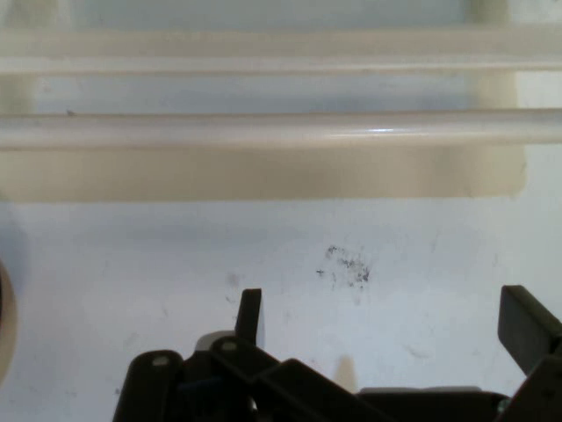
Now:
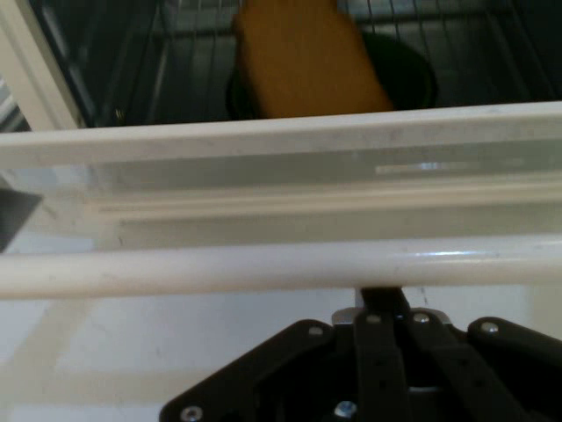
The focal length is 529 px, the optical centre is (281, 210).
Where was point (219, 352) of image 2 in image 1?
[164, 30]
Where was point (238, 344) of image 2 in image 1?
[182, 24]
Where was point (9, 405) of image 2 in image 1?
out of view
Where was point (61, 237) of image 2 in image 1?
out of view
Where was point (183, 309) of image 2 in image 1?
out of view
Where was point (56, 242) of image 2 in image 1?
out of view
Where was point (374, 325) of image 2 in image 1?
on the gripper
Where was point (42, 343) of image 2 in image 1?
out of view
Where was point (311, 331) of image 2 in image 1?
on the gripper
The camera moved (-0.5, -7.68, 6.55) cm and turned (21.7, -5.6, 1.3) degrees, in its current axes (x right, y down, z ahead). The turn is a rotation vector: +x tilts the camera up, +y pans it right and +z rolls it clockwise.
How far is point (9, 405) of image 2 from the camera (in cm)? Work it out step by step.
Match in image 1: out of view, so can't triangulate
Depth by eye ≈ 38.0 cm
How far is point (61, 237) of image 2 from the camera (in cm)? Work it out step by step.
Match in image 1: out of view, so can't triangulate
Depth by eye ≈ 48.1 cm
